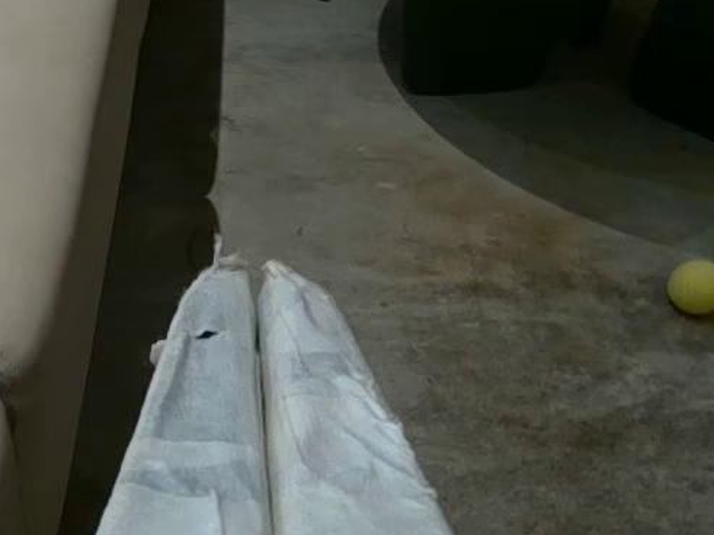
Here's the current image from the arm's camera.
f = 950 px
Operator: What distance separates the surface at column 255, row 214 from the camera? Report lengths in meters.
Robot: The surface at column 255, row 214 is at a depth of 1.30 m.
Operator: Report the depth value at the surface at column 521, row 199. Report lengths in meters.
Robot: The depth of the surface at column 521, row 199 is 1.42 m.
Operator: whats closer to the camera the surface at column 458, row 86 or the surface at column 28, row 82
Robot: Of the surface at column 458, row 86 and the surface at column 28, row 82, the lower depth value goes to the surface at column 28, row 82.
